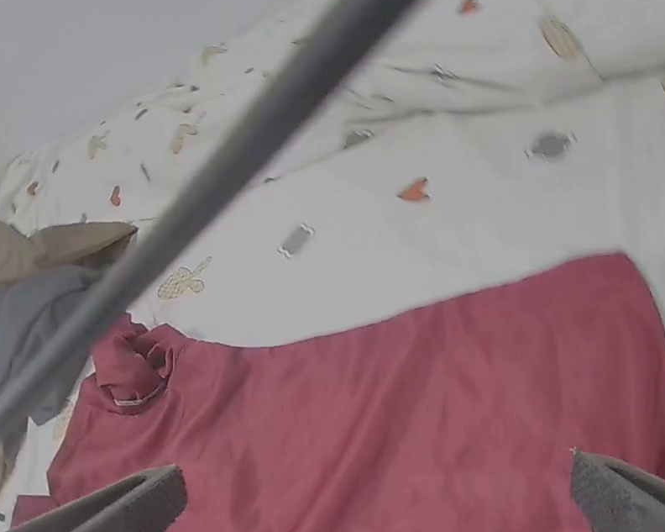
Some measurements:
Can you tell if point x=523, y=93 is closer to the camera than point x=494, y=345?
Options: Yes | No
No
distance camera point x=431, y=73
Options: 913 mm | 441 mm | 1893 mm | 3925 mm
441 mm
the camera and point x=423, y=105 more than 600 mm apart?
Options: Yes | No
No
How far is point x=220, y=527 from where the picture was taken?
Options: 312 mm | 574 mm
312 mm
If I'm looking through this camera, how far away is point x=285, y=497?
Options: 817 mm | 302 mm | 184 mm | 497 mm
302 mm
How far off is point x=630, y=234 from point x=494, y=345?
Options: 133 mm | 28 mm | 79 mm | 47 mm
133 mm
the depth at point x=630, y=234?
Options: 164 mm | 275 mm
275 mm
